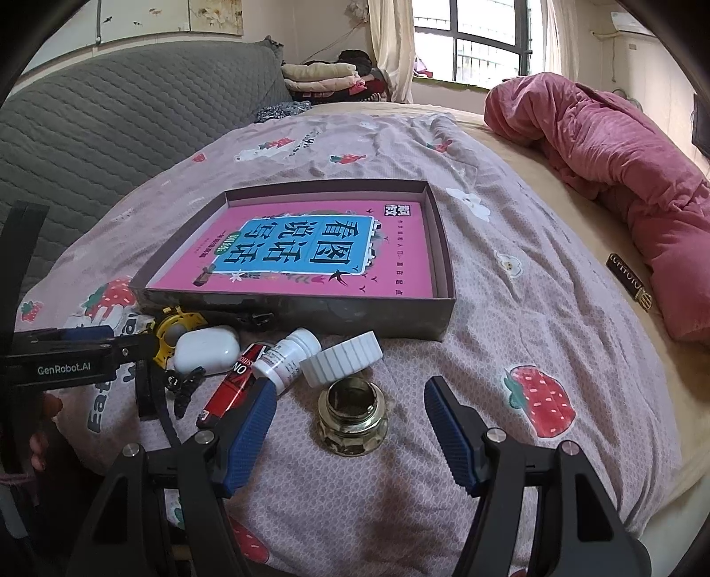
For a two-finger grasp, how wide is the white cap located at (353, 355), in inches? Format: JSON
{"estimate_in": 0.7}
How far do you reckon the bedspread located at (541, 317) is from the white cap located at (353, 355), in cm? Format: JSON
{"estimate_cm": 17.5}
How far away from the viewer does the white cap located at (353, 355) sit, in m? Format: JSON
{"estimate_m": 0.147}
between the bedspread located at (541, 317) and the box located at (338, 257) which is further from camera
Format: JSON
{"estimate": "box"}
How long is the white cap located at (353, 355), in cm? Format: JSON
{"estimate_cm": 4.7}
